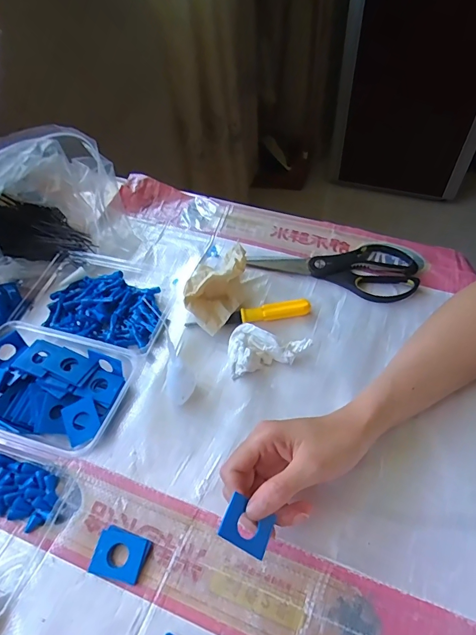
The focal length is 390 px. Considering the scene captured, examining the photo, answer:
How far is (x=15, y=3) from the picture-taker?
3.281ft

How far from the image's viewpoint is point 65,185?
54.5 cm

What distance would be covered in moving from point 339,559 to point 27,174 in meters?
0.579

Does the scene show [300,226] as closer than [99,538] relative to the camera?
No

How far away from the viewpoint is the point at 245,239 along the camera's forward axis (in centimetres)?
55.2

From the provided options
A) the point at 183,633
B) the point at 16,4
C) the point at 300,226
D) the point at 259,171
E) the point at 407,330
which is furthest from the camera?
the point at 259,171

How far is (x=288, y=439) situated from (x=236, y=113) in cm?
142.2

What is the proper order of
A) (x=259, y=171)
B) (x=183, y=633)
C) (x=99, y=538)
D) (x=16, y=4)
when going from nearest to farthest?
(x=183, y=633) → (x=99, y=538) → (x=16, y=4) → (x=259, y=171)

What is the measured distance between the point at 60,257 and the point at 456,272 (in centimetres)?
51.2

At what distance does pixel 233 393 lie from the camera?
1.355 ft

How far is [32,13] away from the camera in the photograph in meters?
1.029

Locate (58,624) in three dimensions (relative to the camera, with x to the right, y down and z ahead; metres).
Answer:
(-0.137, 0.236, 0.312)

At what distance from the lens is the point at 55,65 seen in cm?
114.6

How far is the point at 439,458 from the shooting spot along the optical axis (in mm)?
354

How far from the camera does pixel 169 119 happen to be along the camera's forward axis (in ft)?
4.472

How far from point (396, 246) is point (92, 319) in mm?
397

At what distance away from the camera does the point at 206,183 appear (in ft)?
5.360

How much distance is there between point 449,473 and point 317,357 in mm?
163

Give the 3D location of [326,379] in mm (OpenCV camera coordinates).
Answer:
(94, 66, 411)

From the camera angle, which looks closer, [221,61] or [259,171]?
[221,61]

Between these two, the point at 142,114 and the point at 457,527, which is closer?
the point at 457,527

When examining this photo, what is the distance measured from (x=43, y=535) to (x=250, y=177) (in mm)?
1610

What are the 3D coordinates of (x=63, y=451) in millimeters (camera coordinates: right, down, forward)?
(-166, 128, 386)
